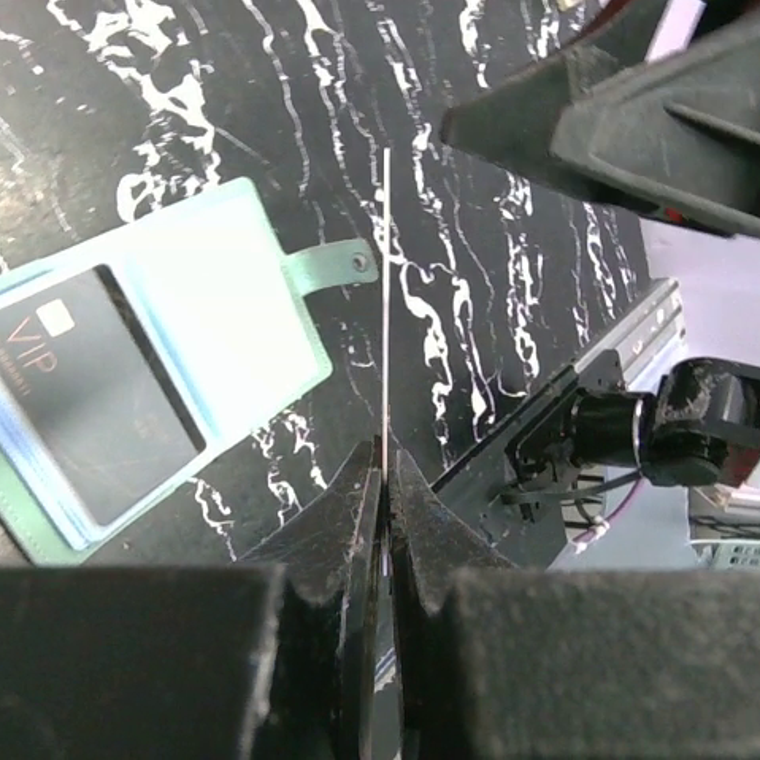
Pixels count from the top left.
Suppose the left side of the image were blacked out. Would the card holder at (161,338) be hidden?
Yes
If a crop mistakenly cut the dark credit card at (70,351) out of the photo, which half was removed, right or left?
Left
If the card holder at (161,338) were slid straight up to the top edge of the photo, would it still be in the left half?
Yes
Seen from the wrist camera, if the arm fetches the dark credit card at (70,351) and brings it back to the gripper's starting point, is the trip out a move to the left?
Yes
